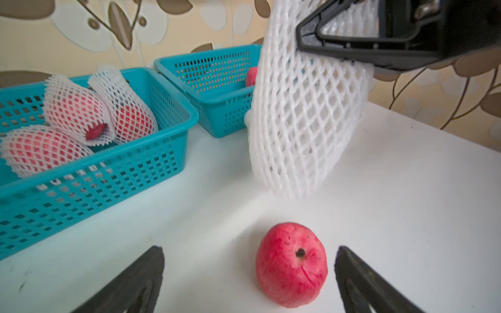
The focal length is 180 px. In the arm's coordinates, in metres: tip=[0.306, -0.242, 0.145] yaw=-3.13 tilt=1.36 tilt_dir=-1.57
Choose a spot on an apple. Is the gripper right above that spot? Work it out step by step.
Apple: pixel (291, 259)
Going straight down, the gripper lands: below the image
Gap right in the image ≈ 0.041 m
Gap up in the image ≈ 0.026 m
Image right, in the arm's axes = (cos(yaw), sin(yaw)) = (cos(-3.13), sin(-3.13)) = (-1.000, -0.012)
Image up, in the arm's axes = (-sin(yaw), cos(yaw)) = (0.012, -1.000)
Move = gap right × image right + gap up × image up = 0.041 × (-1.000, -0.012) + 0.026 × (0.012, -1.000) = (-0.041, -0.026) m
Target = tip + move = (0.306, -0.242) + (-0.041, -0.026) = (0.265, -0.268) m
Distance to move = √((-0.041)² + (-0.026)²) = 0.049 m
Lined up (within 0.02 m)? 0.049 ≥ 0.02, so no
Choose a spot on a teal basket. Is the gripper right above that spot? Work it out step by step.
Teal basket: pixel (47, 201)
Going straight down, the gripper lands: below the image
Gap right in the image ≈ -0.215 m
Gap up in the image ≈ 0.073 m
Image right, in the arm's axes = (cos(yaw), sin(yaw)) = (cos(-3.13), sin(-3.13)) = (-1.000, -0.012)
Image up, in the arm's axes = (-sin(yaw), cos(yaw)) = (0.012, -1.000)
Move = gap right × image right + gap up × image up = -0.215 × (-1.000, -0.012) + 0.073 × (0.012, -1.000) = (0.216, -0.070) m
Target = tip + move = (0.306, -0.242) + (0.216, -0.070) = (0.522, -0.312) m
Distance to move = √(0.216² + (-0.070)²) = 0.227 m
Lined up (within 0.02 m)? 0.227 ≥ 0.02, so no
